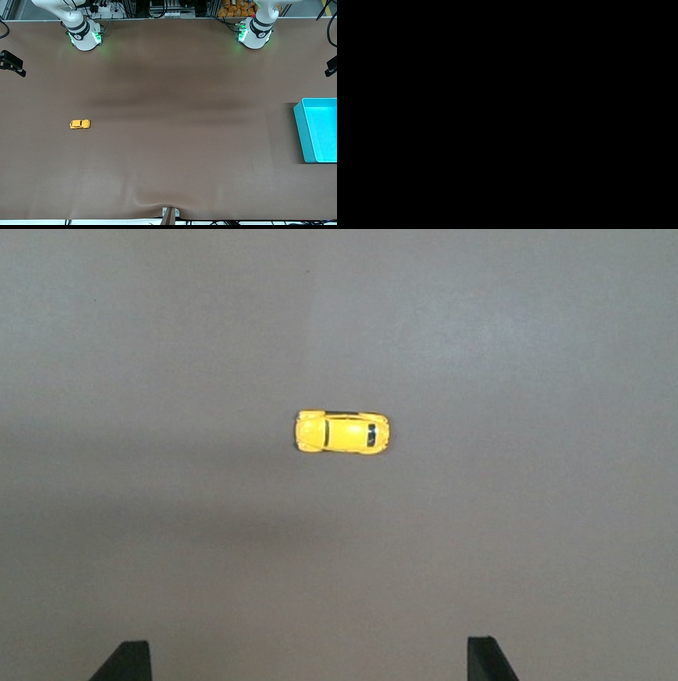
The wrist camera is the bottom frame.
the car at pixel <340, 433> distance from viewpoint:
587 mm
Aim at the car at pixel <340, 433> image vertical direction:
up
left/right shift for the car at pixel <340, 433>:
right 9 mm
